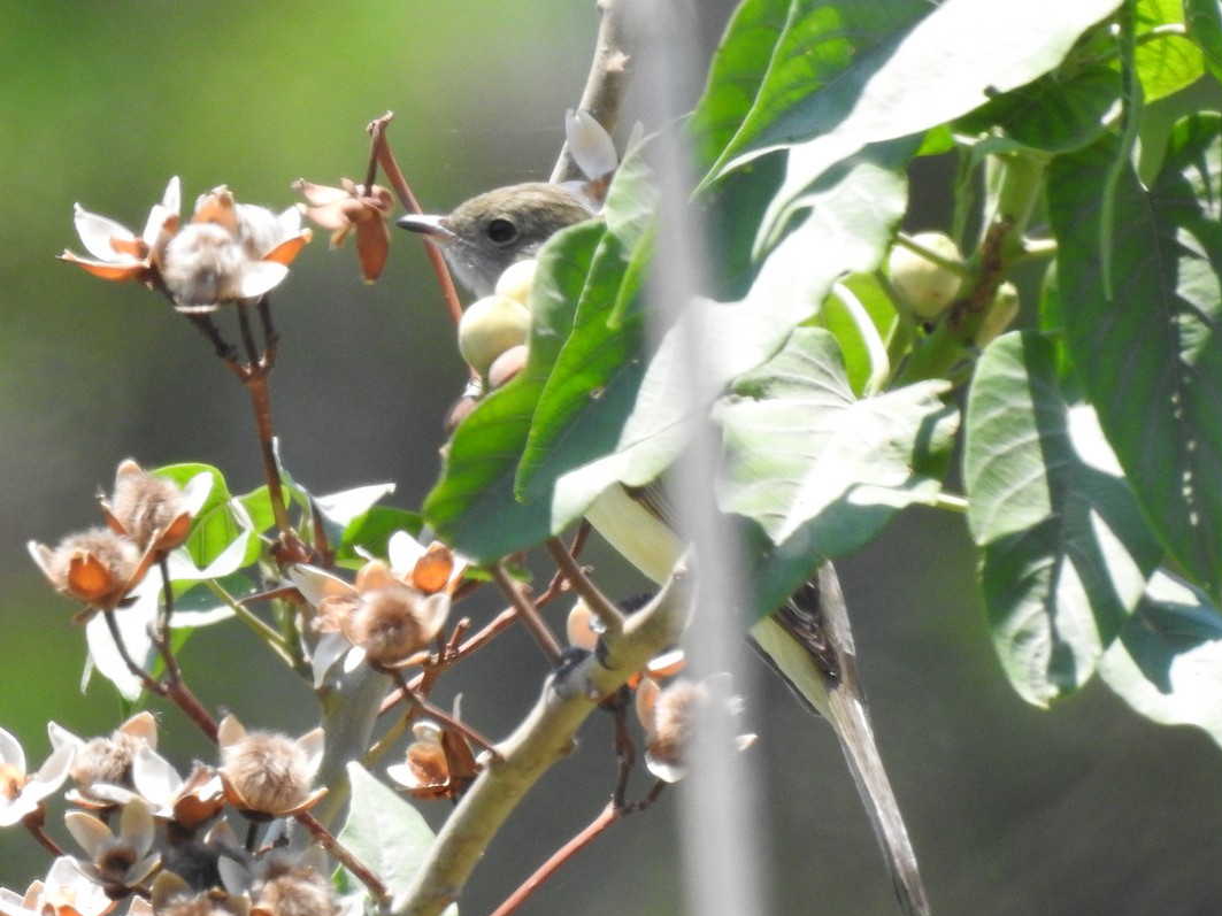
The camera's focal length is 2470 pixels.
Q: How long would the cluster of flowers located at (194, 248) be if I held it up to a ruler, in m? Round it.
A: 0.05 metres
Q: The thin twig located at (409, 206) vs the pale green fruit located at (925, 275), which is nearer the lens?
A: the pale green fruit
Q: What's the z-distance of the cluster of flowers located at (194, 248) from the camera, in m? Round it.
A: 0.49 metres
